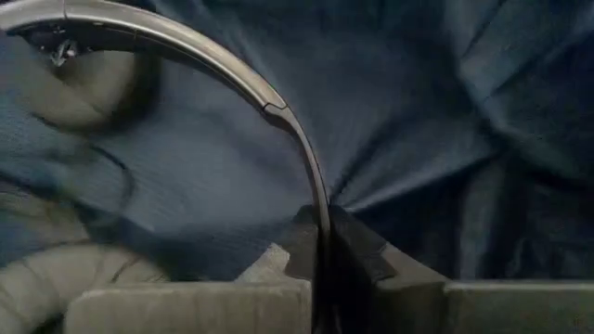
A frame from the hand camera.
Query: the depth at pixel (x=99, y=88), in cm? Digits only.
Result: 12.2
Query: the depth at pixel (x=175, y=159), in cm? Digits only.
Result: 13.1
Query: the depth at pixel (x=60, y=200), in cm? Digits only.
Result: 12.7
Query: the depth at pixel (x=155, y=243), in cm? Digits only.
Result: 12.3
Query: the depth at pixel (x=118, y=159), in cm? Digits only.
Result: 12.9
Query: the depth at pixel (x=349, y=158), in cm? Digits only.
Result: 13.0
